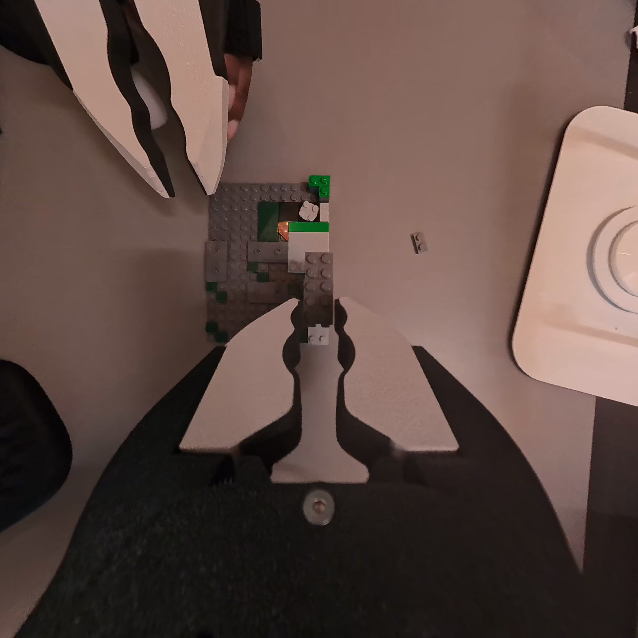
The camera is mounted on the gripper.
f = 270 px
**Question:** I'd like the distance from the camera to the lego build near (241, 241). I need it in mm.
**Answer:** approximately 218 mm

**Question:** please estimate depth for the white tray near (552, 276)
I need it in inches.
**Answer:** approximately 8.5 in

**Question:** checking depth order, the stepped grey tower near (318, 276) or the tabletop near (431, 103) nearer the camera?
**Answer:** the stepped grey tower

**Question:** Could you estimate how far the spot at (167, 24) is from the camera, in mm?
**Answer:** approximately 115 mm

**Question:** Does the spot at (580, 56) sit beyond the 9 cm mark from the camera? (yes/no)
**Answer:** yes

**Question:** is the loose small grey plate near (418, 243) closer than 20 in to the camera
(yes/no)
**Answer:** yes

